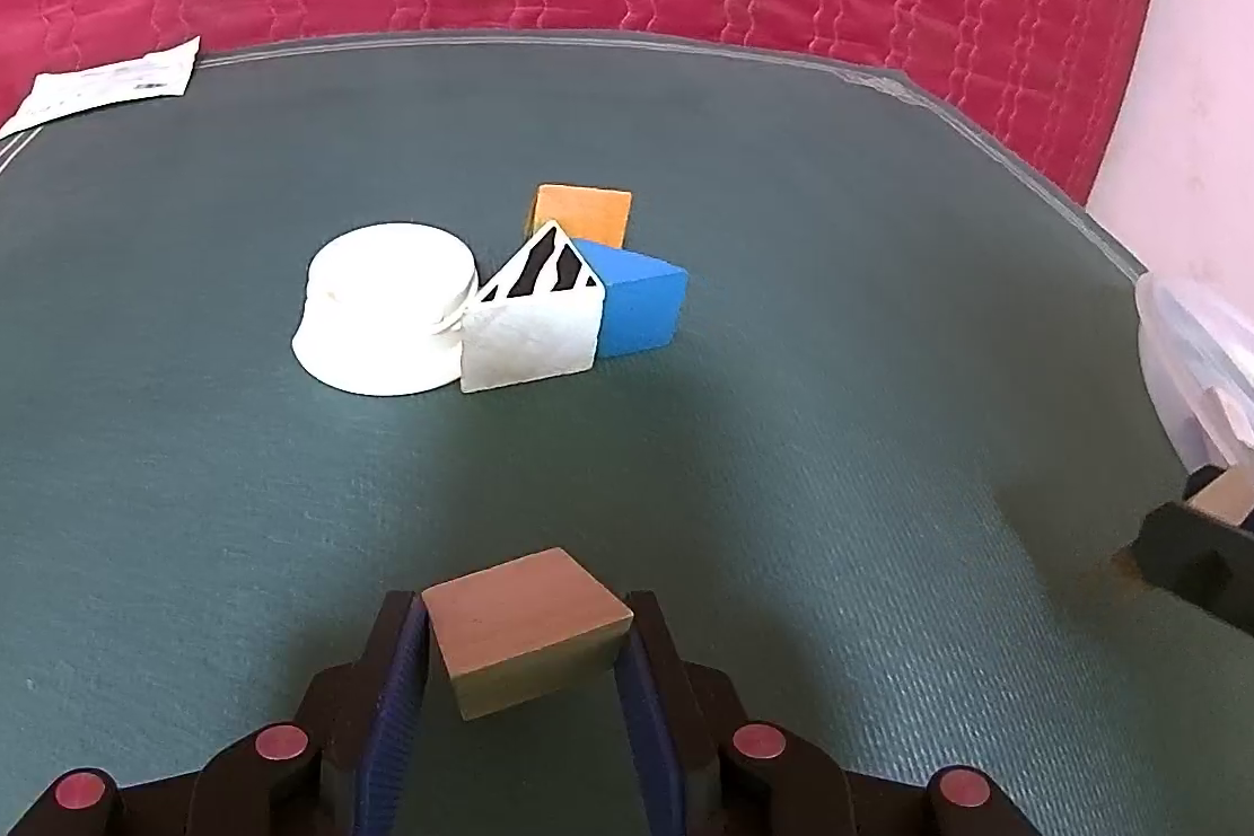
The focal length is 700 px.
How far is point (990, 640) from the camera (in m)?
0.149
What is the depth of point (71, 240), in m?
0.254
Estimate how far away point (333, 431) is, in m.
0.186
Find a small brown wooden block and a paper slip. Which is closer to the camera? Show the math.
Small brown wooden block: pixel (519, 631), depth ≈ 10.9 cm
Paper slip: pixel (149, 76), depth ≈ 39.2 cm
Comparison: 10.9 < 39.2
Closer to the camera: small brown wooden block
